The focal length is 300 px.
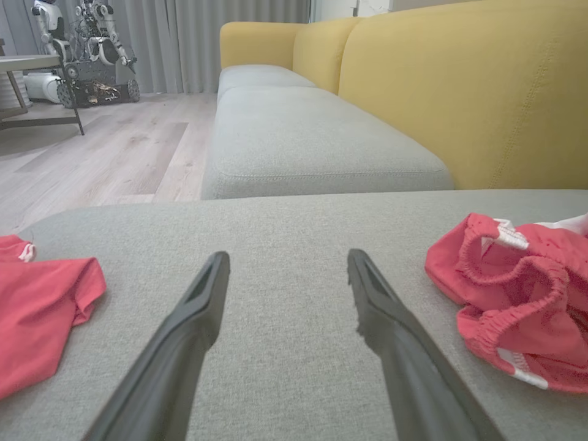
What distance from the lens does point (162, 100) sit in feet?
9.711

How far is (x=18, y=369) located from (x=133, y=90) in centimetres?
334.8

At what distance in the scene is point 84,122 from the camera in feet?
7.145

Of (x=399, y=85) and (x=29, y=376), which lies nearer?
(x=29, y=376)

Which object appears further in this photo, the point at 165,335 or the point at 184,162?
the point at 184,162

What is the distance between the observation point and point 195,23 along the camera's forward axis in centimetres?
312.2

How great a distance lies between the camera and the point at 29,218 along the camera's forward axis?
40.17 inches

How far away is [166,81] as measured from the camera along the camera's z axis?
331.4cm

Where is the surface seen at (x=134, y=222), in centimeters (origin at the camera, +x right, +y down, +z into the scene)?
(-19.6, 0.2, 36.1)

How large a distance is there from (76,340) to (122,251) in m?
0.112

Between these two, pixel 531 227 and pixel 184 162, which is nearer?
pixel 531 227

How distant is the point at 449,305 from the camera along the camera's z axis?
246 mm

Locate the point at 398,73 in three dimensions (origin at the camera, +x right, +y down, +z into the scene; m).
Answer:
(0.335, -0.473, 0.978)

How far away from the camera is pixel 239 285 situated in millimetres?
259

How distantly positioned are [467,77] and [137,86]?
3.163 m

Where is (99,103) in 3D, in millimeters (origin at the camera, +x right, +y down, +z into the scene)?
(-1790, -1078, 2707)

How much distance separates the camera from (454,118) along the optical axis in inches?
28.84

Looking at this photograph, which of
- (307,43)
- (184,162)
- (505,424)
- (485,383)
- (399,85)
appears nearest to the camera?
(505,424)

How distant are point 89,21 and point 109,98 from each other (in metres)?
0.663

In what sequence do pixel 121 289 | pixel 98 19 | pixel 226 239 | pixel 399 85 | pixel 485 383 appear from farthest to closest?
pixel 98 19 > pixel 399 85 > pixel 226 239 > pixel 121 289 > pixel 485 383

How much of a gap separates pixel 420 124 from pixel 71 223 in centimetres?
85.6

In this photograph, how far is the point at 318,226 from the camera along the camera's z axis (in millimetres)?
351

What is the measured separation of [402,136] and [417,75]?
212mm
